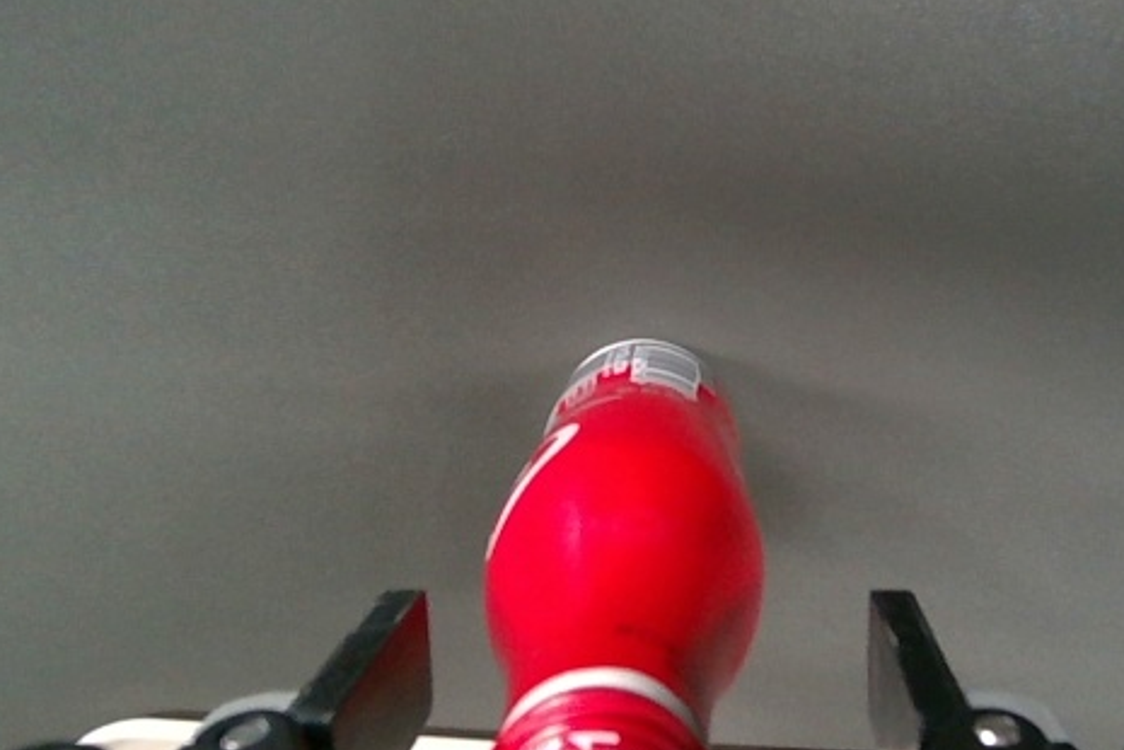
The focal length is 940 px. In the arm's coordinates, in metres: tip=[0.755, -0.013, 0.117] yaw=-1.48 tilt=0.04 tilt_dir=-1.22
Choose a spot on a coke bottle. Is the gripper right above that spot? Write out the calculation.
Coke bottle: at (620, 557)
Spot straight below the gripper: (636, 621)
Offset right in the picture ~ -0.001 m
Offset up in the picture ~ 0.018 m
Picture right, in the arm's axes = (cos(yaw), sin(yaw)) = (cos(-1.48), sin(-1.48)) = (0.091, -0.996)
Picture up, in the arm's axes = (-sin(yaw), cos(yaw)) = (0.996, 0.091)
Move = offset right * picture right + offset up * picture up = -0.001 * (0.091, -0.996) + 0.018 * (0.996, 0.091) = (0.018, 0.003) m
Goal = tip + move = (0.755, -0.013) + (0.018, 0.003) = (0.773, -0.010) m
Length of the move = sqrt(0.018**2 + 0.003**2) = 0.018 m
Lined up (within 0.02 m)? 0.018 < 0.02, so yes
